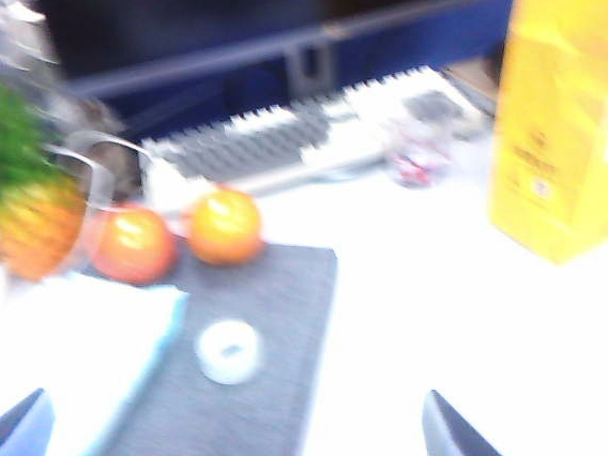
L/R of the yellow paper bag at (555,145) w.r.t. gripper = Right.
approach-axis distance from fingertips to the yellow paper bag = 30.7 centimetres.
